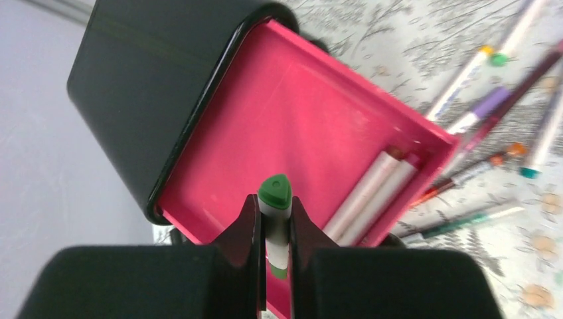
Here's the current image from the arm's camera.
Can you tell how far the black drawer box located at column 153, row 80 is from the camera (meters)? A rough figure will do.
0.22 m
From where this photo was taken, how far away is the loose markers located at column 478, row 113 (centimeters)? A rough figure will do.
25 cm
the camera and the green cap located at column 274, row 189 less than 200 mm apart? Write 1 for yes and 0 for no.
1
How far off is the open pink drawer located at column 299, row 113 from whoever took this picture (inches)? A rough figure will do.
8 in
